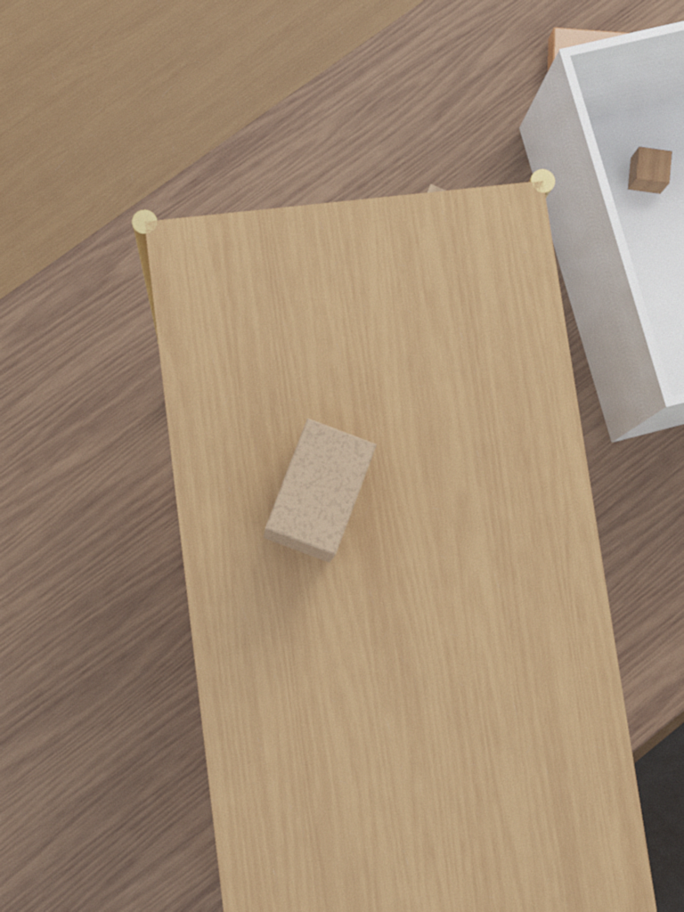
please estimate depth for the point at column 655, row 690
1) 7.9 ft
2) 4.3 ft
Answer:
2
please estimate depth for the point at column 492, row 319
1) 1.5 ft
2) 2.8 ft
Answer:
2
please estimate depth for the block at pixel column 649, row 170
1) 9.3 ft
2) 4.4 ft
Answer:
2
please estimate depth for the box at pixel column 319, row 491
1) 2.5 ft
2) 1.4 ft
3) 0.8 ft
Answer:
1
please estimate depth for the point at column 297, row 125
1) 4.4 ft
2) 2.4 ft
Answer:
1
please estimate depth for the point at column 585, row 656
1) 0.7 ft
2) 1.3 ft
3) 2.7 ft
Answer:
3
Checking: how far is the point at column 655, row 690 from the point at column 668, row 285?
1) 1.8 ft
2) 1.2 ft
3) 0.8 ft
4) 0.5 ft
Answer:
2
